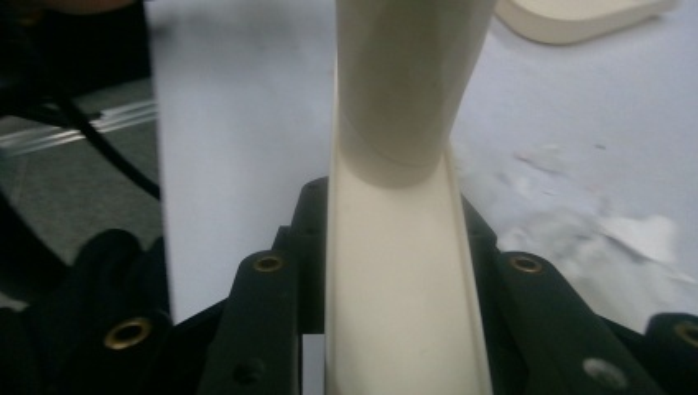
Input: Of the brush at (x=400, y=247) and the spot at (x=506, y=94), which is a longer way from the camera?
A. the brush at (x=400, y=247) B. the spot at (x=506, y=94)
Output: B
